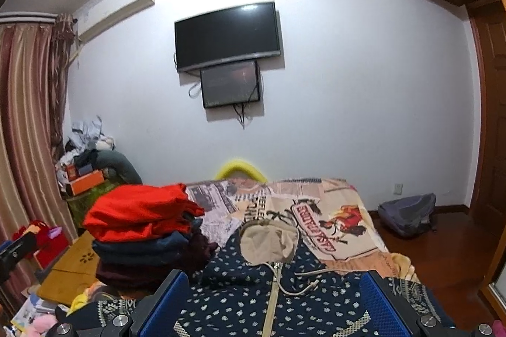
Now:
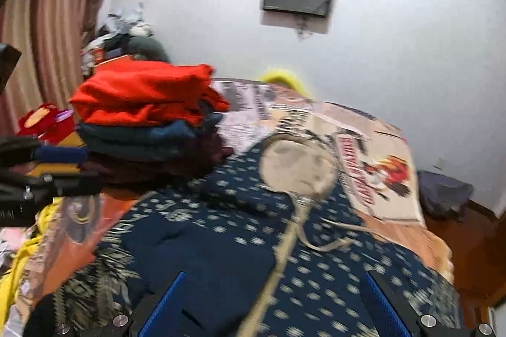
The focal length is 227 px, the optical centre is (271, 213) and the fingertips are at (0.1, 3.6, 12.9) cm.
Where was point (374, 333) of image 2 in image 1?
[348, 329]
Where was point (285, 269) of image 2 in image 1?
[275, 313]
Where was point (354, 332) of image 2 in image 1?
[334, 332]
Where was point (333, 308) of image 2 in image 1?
[315, 324]
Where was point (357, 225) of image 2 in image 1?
[322, 269]
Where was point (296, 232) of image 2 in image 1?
[279, 288]
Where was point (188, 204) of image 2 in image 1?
[195, 290]
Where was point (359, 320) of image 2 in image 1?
[336, 325]
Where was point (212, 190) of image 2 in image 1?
[210, 276]
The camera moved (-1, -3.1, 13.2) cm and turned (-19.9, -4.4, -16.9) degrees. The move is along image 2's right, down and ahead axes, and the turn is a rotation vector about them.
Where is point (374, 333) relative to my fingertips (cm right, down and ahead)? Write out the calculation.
In image 1: (348, 329)
Lens distortion: large, but it mostly cancels out here
Corrected for the turn = (348, 329) rotated by (19.9, 4.4, 16.9) degrees = (334, 261)
Parallax in y = 261 - 333 = -72 px
Pixels from centre = 261 - 213 = 48 px
Depth = (focal length × move down - pixels from centre × move ahead) / parallax = (227 × (-3.1) - 48 × 13.2) / (-72) = (-703.7 - 633.6) / (-72) = -1337.3 / (-72) = 18.6 cm
Right of the camera ≈ 10.2 cm
Down from the camera ≈ 11.9 cm
Offset = (right, down, depth) - fingertips = (10.2, 11.9, 18.6) - (0.1, 3.6, 12.9) = (10.1, 8.3, 5.7) cm
Would the fingertips close on that exact spot? no
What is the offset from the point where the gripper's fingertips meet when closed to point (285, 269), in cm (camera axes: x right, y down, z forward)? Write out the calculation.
In image 1: (275, 313)
Lens distortion: too large to triangulate
Depth by eye ≈ 28.4 cm
Right of the camera ≈ 1.7 cm
Down from the camera ≈ 7.2 cm
Offset = (right, down, depth) - fingertips = (1.7, 7.2, 28.4) - (0.1, 3.6, 12.9) = (1.6, 3.6, 15.5) cm
Would the fingertips close on that exact spot? no
